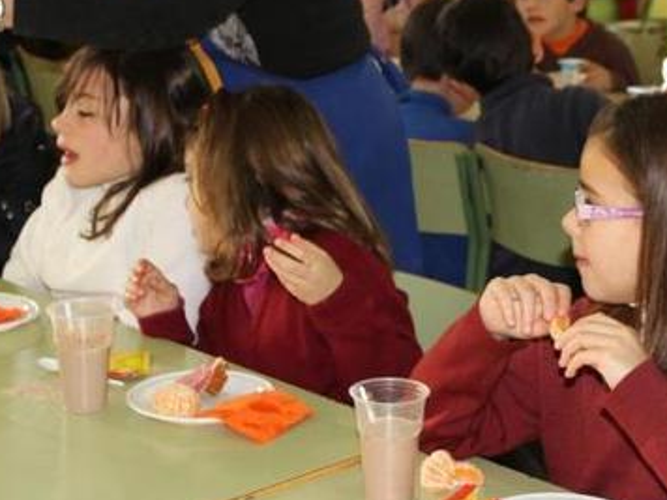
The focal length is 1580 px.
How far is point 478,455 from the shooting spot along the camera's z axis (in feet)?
8.00

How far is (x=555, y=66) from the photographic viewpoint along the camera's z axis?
5.46 meters

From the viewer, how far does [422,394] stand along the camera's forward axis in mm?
1971

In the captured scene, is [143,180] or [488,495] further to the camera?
[143,180]

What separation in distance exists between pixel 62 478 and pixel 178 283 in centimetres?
94

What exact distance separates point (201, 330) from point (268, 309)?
0.77ft

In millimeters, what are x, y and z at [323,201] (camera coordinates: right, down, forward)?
(-18, -86, 2768)

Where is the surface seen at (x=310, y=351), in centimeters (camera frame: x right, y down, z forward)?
(-4, 17, 270)

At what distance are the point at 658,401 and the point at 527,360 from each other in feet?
1.65

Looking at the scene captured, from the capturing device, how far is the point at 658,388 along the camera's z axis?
6.31ft

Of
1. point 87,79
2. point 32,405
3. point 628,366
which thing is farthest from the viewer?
point 87,79

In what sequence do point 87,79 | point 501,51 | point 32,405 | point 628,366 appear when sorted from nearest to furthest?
point 628,366 → point 32,405 → point 87,79 → point 501,51

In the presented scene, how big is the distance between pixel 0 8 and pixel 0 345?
22.3 inches

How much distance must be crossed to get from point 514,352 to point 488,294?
0.19 metres

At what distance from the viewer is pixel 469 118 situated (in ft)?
15.4

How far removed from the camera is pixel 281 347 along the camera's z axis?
274cm

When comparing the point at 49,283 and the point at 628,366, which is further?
the point at 49,283

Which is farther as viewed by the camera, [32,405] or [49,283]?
[49,283]

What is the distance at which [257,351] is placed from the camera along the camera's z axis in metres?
2.79

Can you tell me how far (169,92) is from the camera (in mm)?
3131

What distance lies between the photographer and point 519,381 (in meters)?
2.41

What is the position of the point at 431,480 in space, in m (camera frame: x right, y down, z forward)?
(0.13, 0.30, 2.06)

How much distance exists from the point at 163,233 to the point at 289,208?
1.25 feet
